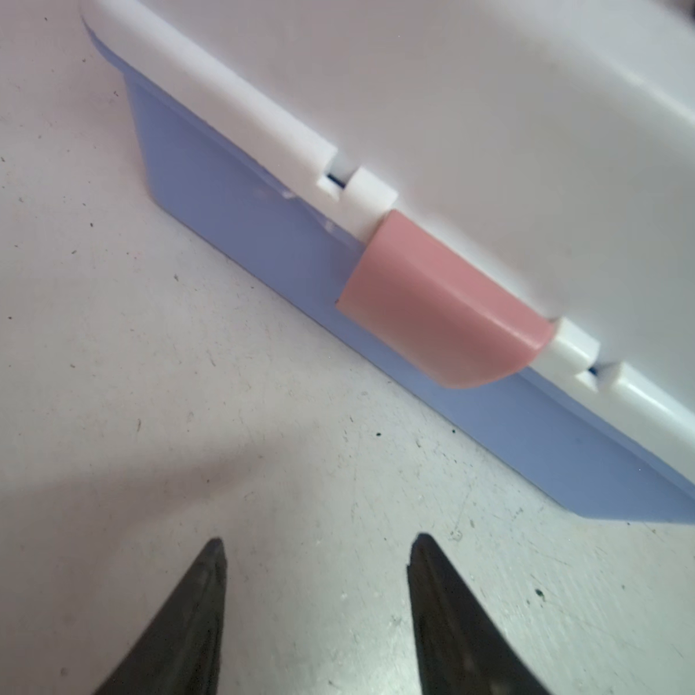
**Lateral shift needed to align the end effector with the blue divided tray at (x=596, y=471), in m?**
0.097 to the right

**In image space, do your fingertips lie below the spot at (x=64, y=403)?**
yes

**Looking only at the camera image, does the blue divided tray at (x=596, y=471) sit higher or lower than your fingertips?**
higher

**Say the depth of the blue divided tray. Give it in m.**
0.132

